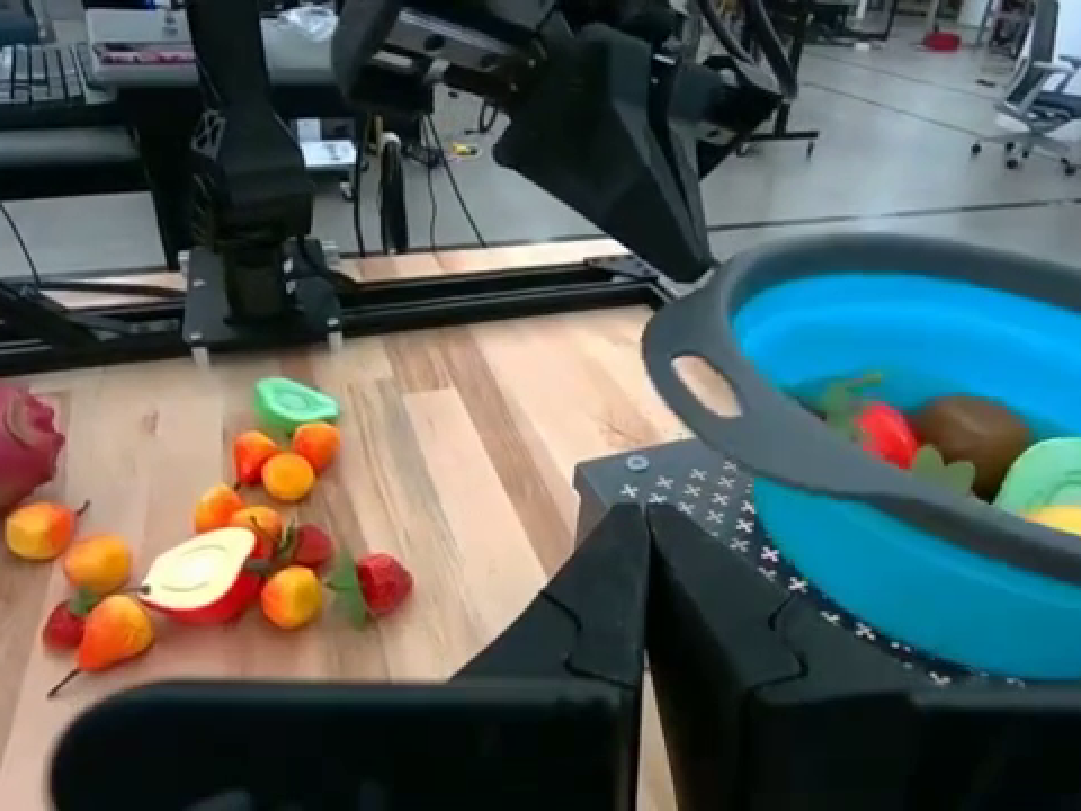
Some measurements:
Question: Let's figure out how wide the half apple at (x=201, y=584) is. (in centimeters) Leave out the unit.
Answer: 6

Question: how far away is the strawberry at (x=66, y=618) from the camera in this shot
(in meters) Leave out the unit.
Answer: 0.36

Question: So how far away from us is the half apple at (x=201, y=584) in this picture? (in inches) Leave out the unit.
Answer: 15

